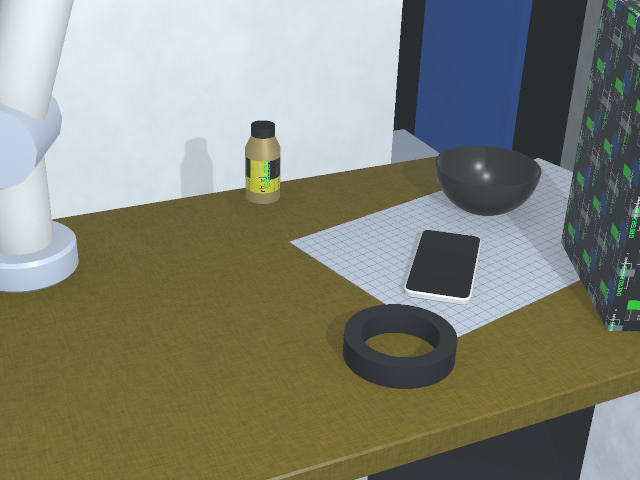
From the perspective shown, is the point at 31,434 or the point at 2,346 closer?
the point at 31,434

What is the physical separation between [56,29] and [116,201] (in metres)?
0.58

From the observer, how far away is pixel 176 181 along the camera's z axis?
1.47m

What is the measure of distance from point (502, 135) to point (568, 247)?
6.177ft

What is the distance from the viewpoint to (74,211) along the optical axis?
1.42m

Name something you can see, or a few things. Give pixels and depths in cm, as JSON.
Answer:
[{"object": "phone", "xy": [443, 267], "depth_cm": 103.7}, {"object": "bowl", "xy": [486, 173], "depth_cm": 123.4}]

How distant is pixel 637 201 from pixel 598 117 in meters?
0.14

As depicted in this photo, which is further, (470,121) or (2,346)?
(470,121)

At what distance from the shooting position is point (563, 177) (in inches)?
50.71

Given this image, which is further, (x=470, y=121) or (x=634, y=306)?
(x=470, y=121)

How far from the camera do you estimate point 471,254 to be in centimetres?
106.6

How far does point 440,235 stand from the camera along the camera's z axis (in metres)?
1.10

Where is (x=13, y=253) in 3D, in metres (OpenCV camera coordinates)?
(-0.321, 0.014, 0.978)

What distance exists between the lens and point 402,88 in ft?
13.97

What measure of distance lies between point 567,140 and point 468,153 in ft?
4.78

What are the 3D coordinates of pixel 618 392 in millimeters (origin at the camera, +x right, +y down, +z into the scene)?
(286, 146, 893)

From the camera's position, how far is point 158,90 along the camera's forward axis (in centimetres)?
139.1

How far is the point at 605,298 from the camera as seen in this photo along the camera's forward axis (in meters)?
0.95
